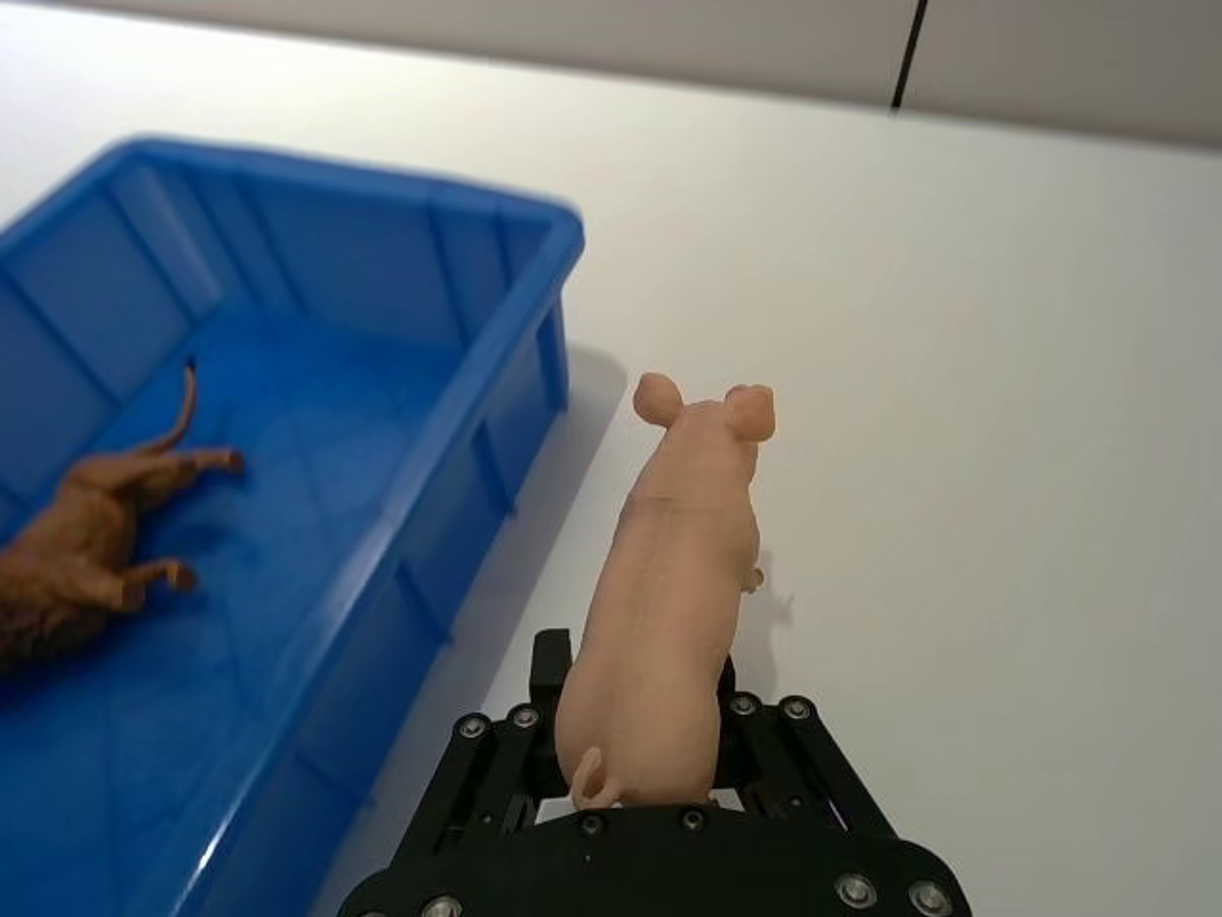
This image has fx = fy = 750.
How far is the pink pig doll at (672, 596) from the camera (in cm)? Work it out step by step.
Physical size ≈ 2.7 cm
Endpoints: (600, 579), (737, 613)
Size in pixels = √((737 - 600)² + (613 - 579)²) = 141 px
Depth = focal length · physical size / size in pixels = 750 · 2.7 / 141 = 14.4 cm
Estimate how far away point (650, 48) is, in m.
0.417
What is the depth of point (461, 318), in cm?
27.4
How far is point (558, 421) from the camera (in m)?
0.275
